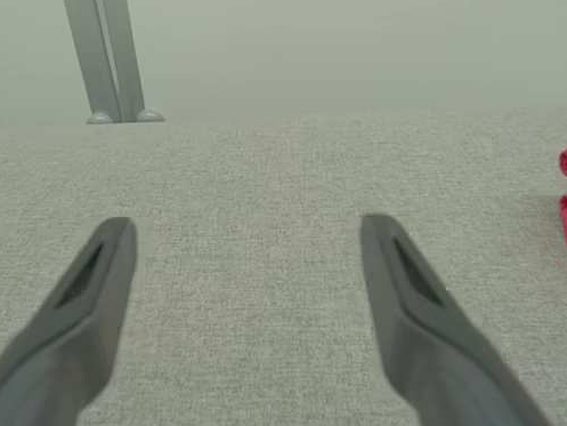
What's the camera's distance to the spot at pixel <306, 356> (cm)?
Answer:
24.4 centimeters.
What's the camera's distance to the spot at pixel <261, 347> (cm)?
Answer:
24.7 centimeters.
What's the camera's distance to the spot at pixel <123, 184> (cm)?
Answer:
35.4 centimeters.
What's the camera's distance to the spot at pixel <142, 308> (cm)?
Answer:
26.4 centimeters.
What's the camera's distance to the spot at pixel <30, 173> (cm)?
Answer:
37.1 centimeters.
